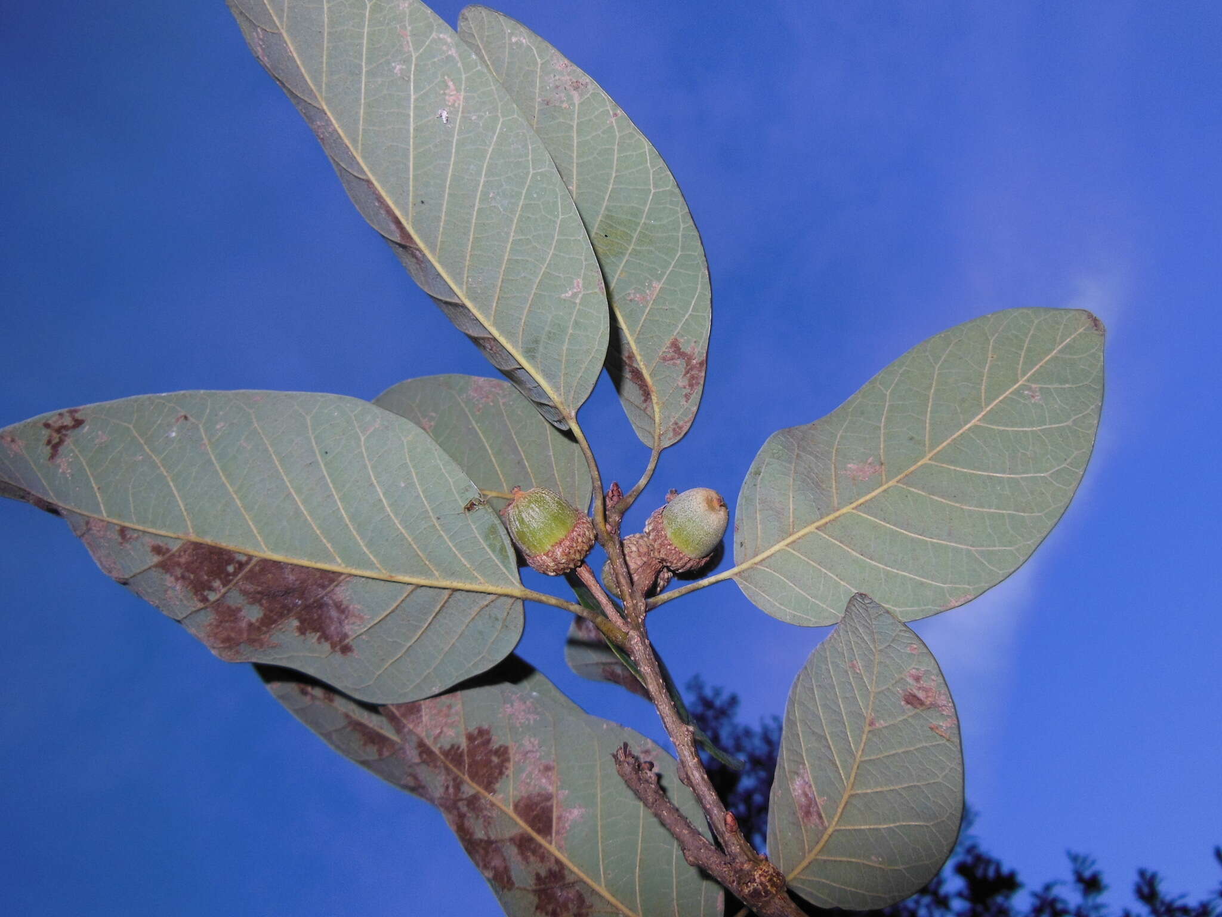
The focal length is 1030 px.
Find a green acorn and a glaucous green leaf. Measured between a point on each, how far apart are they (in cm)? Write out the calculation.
Green acorn: at (548, 529), depth ~ 16.4 cm
Glaucous green leaf: at (928, 471), depth ~ 17.0 cm
Difference across the image ~ 6.3 cm
Depth difference = 17.0 - 16.4 = 0.6 cm
Total distance = sqrt(difference across the image**2 + depth difference**2) = sqrt(6.3**2 + 0.6**2) = 6.3 cm
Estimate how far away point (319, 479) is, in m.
0.154
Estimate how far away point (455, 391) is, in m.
0.198
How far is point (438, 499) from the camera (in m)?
0.159
